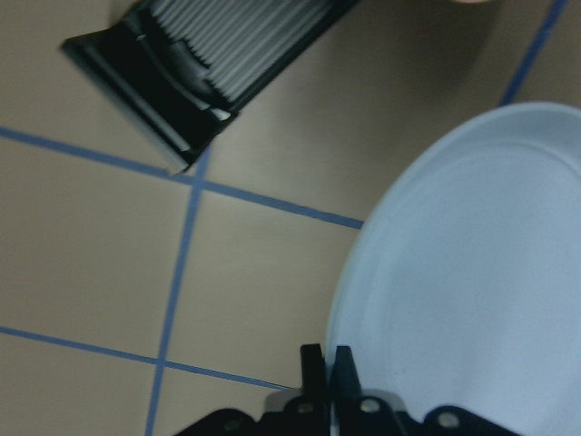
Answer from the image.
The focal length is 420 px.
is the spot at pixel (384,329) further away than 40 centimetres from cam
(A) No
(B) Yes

(A)

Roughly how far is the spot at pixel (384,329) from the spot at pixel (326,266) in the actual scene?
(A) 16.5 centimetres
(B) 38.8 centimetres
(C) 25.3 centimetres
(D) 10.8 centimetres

(C)

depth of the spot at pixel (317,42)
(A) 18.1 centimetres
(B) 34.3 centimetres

(B)

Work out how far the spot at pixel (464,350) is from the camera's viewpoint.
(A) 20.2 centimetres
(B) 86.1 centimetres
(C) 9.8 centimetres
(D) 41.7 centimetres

(A)

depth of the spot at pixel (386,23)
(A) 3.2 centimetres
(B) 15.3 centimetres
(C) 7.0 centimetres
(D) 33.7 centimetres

(D)

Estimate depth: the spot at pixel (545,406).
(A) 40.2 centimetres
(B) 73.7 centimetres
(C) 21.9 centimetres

(C)

